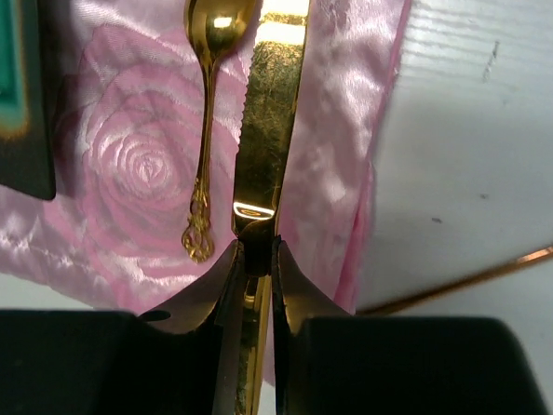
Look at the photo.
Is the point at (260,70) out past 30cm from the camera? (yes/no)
No.
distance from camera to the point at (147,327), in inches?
Approx. 1.5in.
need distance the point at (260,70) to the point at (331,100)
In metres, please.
Approx. 0.049m.
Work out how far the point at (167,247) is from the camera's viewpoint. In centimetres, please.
Approx. 21.1cm.
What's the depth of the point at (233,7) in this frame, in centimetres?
Approx. 15.7cm.
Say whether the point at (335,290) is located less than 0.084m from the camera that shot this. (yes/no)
No.
